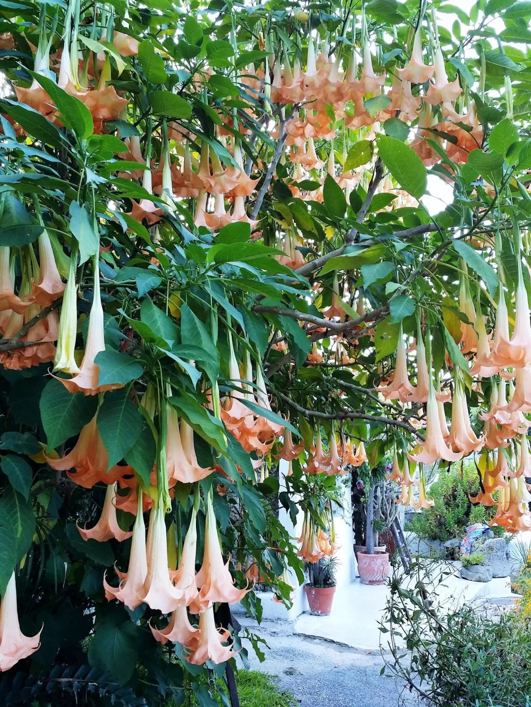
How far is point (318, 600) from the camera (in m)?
4.711
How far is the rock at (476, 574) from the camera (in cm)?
585.9
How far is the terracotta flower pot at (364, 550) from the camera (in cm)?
659.4
